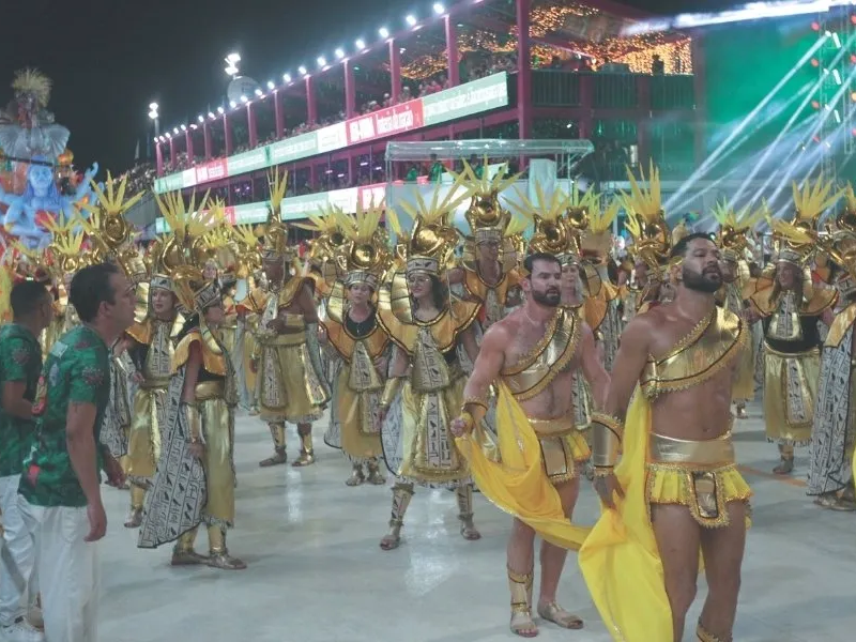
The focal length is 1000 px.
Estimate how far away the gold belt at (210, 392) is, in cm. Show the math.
Edge pixels: (195, 392), (225, 388)
Real size ≈ 19.4 cm
Size in pixels = sqrt((225 - 195)^2 + (392 - 388)^2) = 30 px
Distance = focal length * real size / size in pixels = 1000 * 19.4 / 30 = 646.7 cm
